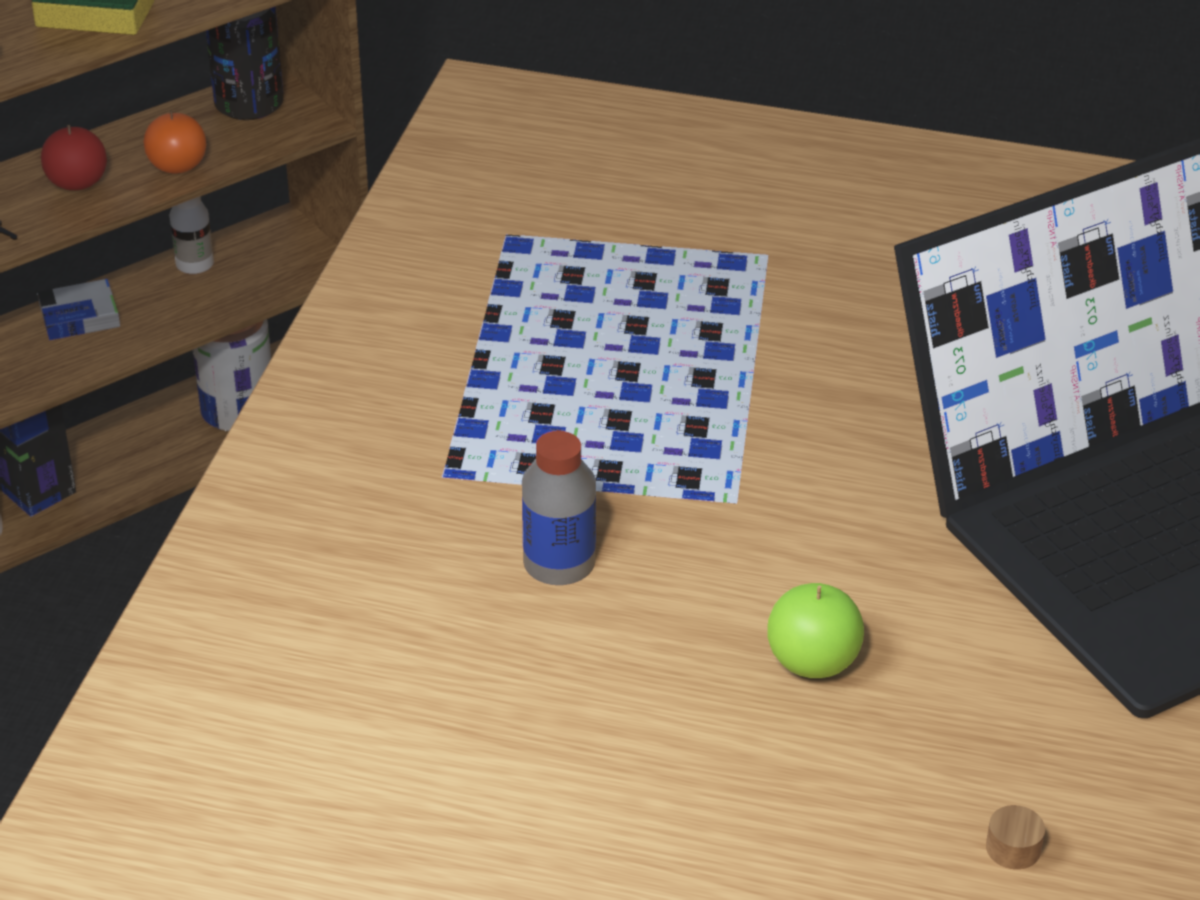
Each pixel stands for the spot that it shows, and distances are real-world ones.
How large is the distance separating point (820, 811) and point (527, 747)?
0.620 ft

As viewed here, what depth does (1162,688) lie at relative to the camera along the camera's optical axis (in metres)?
1.604

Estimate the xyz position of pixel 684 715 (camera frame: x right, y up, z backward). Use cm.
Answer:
(5.4, -17.0, -160.0)

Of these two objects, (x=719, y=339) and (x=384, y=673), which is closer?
(x=384, y=673)

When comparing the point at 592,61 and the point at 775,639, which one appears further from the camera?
the point at 592,61

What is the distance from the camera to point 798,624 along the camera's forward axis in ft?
5.220

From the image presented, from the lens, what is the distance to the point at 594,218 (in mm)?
2014

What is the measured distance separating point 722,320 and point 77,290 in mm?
1102

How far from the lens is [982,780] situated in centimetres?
155.9

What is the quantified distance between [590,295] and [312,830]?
0.567 m

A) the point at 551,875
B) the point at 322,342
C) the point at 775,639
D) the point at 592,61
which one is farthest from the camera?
the point at 592,61

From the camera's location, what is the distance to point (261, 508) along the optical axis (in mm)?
1747

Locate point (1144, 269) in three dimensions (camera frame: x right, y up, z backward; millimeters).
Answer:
(384, 127, -1763)

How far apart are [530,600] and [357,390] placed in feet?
0.847

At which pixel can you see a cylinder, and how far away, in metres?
(1015, 837), 1.498 metres

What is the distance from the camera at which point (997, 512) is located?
1.729 metres

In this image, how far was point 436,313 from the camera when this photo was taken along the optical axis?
1.918 m

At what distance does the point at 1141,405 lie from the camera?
5.859 feet
